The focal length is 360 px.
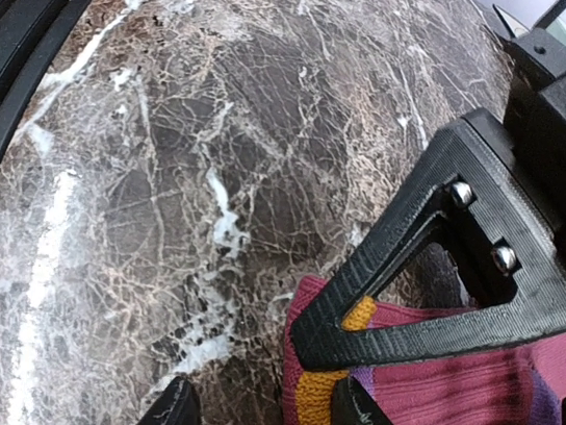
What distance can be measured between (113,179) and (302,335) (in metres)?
0.08

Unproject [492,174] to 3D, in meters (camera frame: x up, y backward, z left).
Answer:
(0.010, -0.084, -0.056)

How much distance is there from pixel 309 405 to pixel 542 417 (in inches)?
4.75

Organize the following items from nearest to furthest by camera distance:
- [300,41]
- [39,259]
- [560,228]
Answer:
[560,228] → [39,259] → [300,41]

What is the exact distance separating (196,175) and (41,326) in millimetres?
73

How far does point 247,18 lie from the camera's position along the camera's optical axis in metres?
0.17

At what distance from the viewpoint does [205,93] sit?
0.14 meters

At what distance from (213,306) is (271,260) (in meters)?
0.03

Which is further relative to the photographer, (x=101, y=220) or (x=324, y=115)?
(x=324, y=115)

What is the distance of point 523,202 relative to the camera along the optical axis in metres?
0.08

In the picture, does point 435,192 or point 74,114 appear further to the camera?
point 74,114

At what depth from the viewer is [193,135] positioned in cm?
12.9

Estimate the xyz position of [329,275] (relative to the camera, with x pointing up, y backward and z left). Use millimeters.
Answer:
(-23, -130, -17)

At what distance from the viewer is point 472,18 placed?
1.077 feet

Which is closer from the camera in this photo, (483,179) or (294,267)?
(483,179)

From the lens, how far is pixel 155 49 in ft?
0.45

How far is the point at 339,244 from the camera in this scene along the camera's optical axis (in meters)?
0.14

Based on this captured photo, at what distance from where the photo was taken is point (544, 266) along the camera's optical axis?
0.229 ft

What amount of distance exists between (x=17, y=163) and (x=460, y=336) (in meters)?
0.14

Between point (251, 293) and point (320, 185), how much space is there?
0.05 m

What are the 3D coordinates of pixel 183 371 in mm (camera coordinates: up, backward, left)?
(-48, -97, 30)

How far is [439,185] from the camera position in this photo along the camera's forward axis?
9.1 centimetres

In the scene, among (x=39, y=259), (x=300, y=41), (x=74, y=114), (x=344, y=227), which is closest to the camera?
(x=39, y=259)
